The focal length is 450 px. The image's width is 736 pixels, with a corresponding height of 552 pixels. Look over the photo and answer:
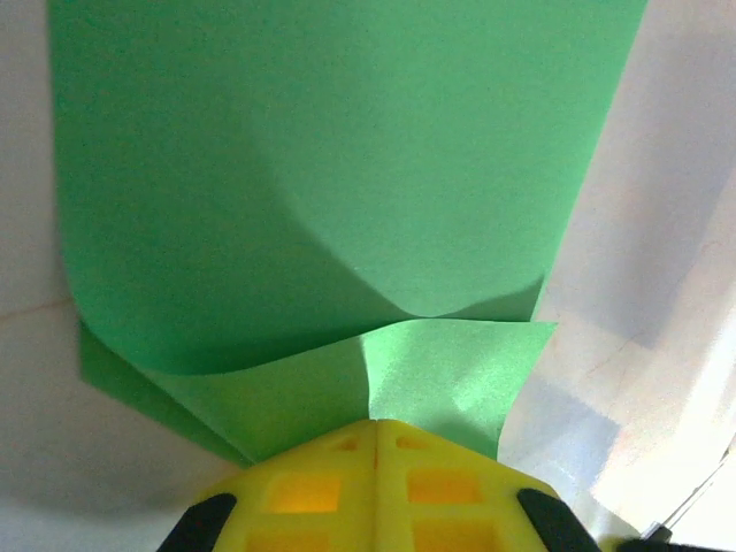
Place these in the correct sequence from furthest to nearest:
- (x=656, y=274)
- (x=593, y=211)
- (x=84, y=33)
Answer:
(x=656, y=274)
(x=593, y=211)
(x=84, y=33)

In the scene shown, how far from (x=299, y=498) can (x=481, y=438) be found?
0.210ft

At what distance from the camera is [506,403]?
120mm

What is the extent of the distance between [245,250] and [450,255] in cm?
4.2

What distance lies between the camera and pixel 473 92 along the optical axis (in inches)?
2.99

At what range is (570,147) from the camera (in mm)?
99

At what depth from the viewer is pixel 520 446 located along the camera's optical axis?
144 millimetres

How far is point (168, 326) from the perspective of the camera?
0.058 m

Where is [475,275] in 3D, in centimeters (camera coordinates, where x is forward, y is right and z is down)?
(9.5, 2.2, 0.0)

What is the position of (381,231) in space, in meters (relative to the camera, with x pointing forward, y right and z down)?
(0.075, 0.002, -0.007)

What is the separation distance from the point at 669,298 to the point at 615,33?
12.7 centimetres

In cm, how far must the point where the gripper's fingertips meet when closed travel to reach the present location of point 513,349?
4.2

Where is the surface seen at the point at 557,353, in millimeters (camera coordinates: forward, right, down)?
(135, 57, 23)

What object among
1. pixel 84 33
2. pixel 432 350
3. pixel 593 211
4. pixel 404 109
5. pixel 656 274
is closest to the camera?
pixel 84 33

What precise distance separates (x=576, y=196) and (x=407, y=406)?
0.210 feet

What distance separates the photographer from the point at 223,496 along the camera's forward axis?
63 mm

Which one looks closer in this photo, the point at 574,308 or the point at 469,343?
the point at 469,343

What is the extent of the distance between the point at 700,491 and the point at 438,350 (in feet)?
1.990

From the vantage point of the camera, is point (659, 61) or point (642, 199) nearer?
point (659, 61)

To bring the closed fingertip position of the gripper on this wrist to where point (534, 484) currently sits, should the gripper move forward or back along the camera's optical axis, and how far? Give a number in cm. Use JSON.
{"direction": "back", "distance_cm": 2.8}

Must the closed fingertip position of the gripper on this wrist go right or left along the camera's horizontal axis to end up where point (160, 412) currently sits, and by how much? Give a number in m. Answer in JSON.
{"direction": "left", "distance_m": 0.030}

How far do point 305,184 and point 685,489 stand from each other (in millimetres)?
531

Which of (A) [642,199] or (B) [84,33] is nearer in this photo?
(B) [84,33]

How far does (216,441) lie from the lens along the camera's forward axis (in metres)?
0.070

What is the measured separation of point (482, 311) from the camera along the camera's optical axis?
3.96 inches

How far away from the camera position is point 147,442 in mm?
63

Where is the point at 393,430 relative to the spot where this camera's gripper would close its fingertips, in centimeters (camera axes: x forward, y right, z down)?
(-1.0, 0.3, -0.6)
